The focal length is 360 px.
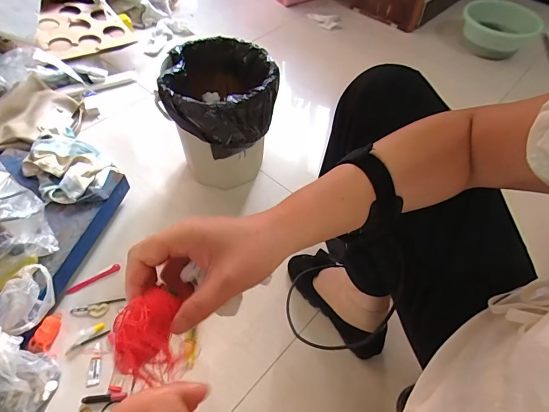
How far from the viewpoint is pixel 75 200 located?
29.64 inches

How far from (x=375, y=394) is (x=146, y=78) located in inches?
42.20

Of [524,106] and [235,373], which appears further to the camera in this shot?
[235,373]

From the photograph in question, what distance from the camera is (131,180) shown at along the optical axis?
2.872 feet

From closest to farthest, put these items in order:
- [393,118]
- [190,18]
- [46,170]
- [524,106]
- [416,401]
1. [524,106]
2. [416,401]
3. [393,118]
4. [46,170]
5. [190,18]

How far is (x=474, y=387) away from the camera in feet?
1.06

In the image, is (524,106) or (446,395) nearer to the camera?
(524,106)

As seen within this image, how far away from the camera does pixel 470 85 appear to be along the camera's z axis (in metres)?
1.31

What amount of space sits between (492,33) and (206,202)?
41.96 inches

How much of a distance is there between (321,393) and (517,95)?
3.704 feet

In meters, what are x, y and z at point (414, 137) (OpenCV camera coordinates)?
(0.129, -0.063, 0.336)

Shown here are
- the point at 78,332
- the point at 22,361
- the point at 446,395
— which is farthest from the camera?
the point at 78,332

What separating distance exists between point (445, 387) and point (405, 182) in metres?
0.20

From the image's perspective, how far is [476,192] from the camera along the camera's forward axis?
37.8cm

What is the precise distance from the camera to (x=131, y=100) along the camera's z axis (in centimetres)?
110.9

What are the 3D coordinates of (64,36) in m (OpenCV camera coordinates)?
(-0.650, -0.523, 1.128)

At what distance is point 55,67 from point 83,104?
11.3 centimetres

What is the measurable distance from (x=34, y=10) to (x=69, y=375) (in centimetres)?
85.3

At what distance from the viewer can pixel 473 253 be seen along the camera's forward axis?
404mm

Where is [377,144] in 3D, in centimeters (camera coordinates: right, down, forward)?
(9.4, -5.6, 33.2)

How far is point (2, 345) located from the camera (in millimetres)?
563

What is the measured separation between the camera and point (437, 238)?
0.41 meters

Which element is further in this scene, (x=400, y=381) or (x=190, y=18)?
(x=190, y=18)
